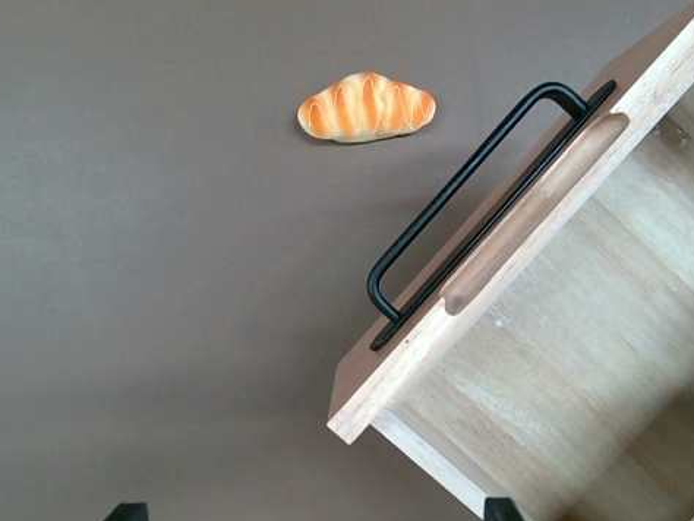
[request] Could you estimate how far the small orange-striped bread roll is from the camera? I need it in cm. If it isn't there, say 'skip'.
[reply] 54.9
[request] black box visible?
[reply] no
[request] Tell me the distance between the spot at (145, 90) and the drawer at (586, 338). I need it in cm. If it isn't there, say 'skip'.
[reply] 47.4
